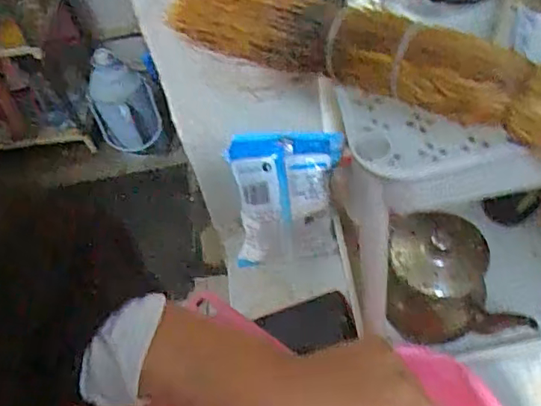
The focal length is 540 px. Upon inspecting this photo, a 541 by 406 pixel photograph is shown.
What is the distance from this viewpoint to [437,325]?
47.6 cm

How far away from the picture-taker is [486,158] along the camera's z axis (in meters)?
0.258

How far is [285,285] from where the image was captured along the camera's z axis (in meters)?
0.617

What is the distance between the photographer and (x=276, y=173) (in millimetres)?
523

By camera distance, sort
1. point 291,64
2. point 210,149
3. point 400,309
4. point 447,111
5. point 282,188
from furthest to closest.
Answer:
point 210,149
point 282,188
point 400,309
point 291,64
point 447,111

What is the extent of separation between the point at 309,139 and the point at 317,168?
0.031 meters

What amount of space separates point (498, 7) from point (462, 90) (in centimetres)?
9.2

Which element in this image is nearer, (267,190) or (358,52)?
(358,52)

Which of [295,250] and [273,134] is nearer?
[273,134]

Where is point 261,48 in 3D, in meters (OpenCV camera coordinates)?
(-0.005, -0.089, 0.313)

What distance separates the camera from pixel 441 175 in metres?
0.264

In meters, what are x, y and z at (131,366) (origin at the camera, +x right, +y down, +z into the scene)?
(-0.073, 0.087, 0.300)

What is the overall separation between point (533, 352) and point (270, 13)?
380mm

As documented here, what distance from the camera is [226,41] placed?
1.071 feet

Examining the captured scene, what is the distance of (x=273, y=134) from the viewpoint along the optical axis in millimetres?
502

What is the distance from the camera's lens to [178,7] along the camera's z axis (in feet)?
1.145

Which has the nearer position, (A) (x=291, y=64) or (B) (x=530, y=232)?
(A) (x=291, y=64)

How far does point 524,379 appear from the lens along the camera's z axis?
479 mm

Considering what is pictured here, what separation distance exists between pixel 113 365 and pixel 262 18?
0.205 meters

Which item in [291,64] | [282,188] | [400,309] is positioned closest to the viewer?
[291,64]

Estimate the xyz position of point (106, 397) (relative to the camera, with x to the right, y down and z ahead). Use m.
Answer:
(-0.086, 0.103, 0.302)

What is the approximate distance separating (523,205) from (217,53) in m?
0.389
